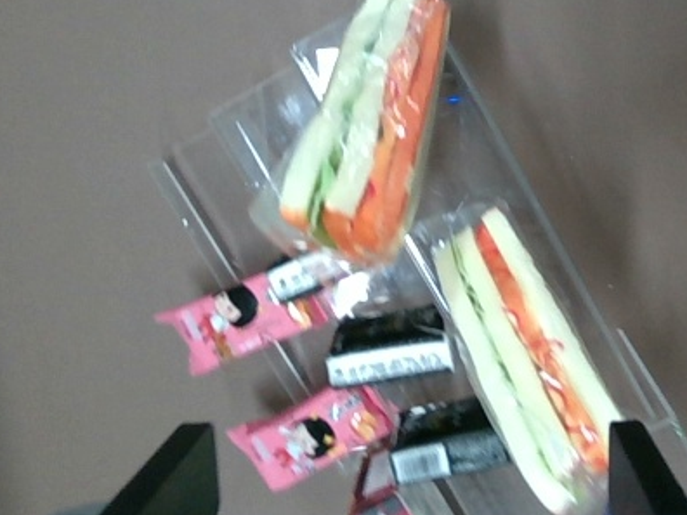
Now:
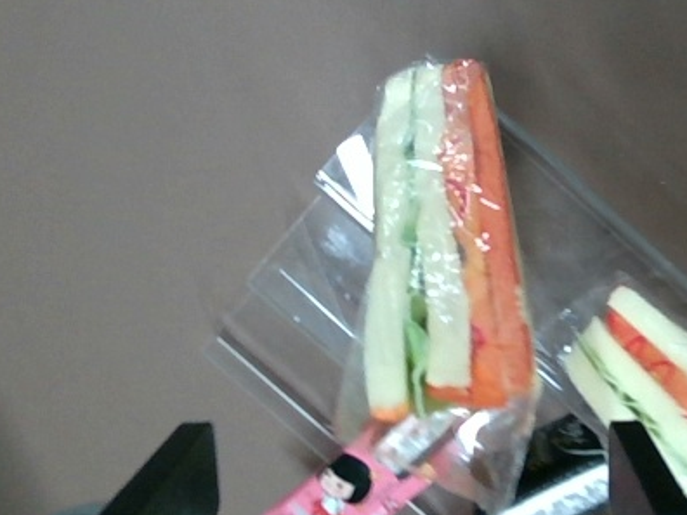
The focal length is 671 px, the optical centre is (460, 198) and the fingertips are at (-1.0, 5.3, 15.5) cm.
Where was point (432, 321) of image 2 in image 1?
[342, 168]
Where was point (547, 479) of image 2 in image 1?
[394, 341]
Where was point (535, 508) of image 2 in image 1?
[377, 359]
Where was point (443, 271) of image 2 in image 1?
[362, 139]
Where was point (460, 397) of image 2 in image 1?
[344, 226]
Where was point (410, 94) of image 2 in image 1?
[385, 7]
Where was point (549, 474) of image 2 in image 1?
[396, 338]
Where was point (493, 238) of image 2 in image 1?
[407, 129]
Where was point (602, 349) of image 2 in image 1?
[465, 249]
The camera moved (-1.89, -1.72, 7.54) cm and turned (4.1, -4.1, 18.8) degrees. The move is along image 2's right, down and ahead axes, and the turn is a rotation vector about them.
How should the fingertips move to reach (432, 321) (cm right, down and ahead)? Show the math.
In image 1: (342, 168)
Lens distortion: small
With the camera's turn undone = (342, 168) rotated by (-4.1, 4.1, -18.8) degrees = (394, 247)
Shift in y = 247 − 321 = -74 px
Pixels from centre = 247 − 198 = 49 px
Depth = (focal length × move down − pixels from centre × move ahead) ÷ shift = (671 × (-1.72) − 49 × 7.54) ÷ (-74) = (-1154.12 − 369.46) ÷ (-74) = -1523.58 ÷ (-74) = 20.6 cm
Right of the camera = (x − centre x) × depth ÷ focal length = (432 − 460) × 20.6 ÷ 671 = -0.9 cm
Down from the camera = (y − centre y) × depth ÷ focal length = (321 − 198) × 20.6 ÷ 671 = 3.8 cm
Offset = (right, down, depth) − fingertips = (-0.9, 3.8, 20.6) − (-1.0, 5.3, 15.5) = (0.1, -1.5, 5.1) cm
Between the fingers? no
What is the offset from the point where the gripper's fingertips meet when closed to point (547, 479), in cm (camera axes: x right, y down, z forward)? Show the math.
In image 1: (394, 341)
Lens distortion: small
With the camera's turn undone = (394, 341) rotated by (-4.1, 4.1, -18.8) degrees = (499, 397)
Shift in y = 397 − 479 = -82 px
Pixels from centre = 397 − 198 = 199 px
Depth = (focal length × move down − pixels from centre × move ahead) ÷ shift = (671 × (-1.72) − 199 × 7.54) ÷ (-82) = (-1154.12 − 1500.46) ÷ (-82) = -2654.58 ÷ (-82) = 32.4 cm
Right of the camera = (x − centre x) × depth ÷ focal length = (547 − 460) × 32.4 ÷ 671 = 4.2 cm
Down from the camera = (y − centre y) × depth ÷ focal length = (479 − 198) × 32.4 ÷ 671 = 13.6 cm
Offset = (right, down, depth) − fingertips = (4.2, 13.6, 32.4) − (-1.0, 5.3, 15.5) = (5.2, 8.3, 16.9) cm
Between the fingers? no
